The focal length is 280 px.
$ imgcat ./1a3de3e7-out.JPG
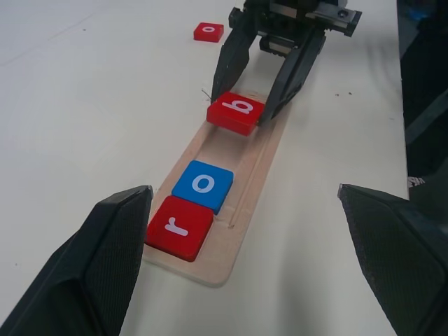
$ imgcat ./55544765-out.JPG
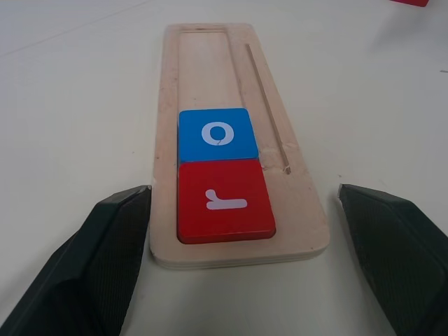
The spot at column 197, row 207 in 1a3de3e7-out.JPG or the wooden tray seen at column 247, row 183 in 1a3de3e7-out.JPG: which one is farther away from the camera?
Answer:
wooden tray seen at column 247, row 183 in 1a3de3e7-out.JPG
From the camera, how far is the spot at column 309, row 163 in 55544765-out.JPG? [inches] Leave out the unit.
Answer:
4.8
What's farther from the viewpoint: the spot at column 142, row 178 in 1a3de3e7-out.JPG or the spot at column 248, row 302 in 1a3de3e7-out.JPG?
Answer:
spot at column 142, row 178 in 1a3de3e7-out.JPG
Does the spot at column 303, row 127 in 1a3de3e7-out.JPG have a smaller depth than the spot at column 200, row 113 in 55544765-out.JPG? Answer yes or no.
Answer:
No
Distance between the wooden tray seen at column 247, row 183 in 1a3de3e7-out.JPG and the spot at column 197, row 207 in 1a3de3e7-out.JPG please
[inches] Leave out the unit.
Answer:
1.6
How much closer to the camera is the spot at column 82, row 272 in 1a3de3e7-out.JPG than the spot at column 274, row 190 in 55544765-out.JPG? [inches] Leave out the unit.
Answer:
1.8
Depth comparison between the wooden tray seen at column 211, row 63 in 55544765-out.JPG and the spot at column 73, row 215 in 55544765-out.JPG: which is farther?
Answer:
wooden tray seen at column 211, row 63 in 55544765-out.JPG
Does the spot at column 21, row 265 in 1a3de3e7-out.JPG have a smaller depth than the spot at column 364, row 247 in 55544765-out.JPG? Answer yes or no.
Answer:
No
